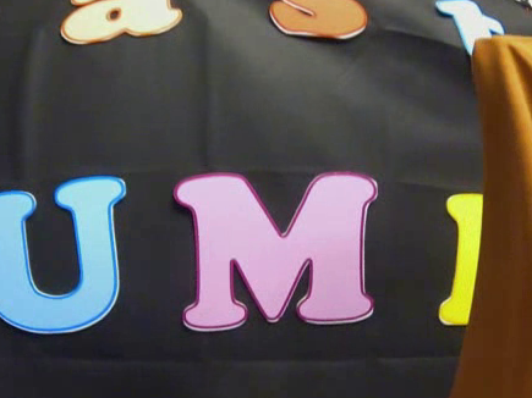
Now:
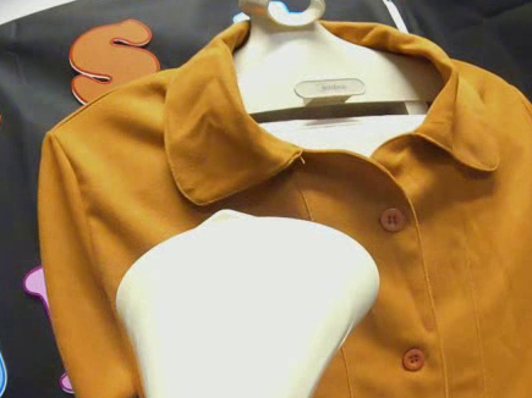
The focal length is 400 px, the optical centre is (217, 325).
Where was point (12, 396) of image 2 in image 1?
[112, 320]
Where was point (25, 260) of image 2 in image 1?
[184, 164]
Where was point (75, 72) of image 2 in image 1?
out of view
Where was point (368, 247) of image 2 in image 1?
out of view
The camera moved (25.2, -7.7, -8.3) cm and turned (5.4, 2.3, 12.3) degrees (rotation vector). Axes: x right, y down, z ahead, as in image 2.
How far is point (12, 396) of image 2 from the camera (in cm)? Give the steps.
In image 1: (112, 320)
Lens distortion: too large to triangulate
Estimated depth ≈ 80.4 cm
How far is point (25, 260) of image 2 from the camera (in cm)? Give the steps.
In image 1: (184, 164)
Lens distortion: too large to triangulate
Estimated depth ≈ 74.7 cm
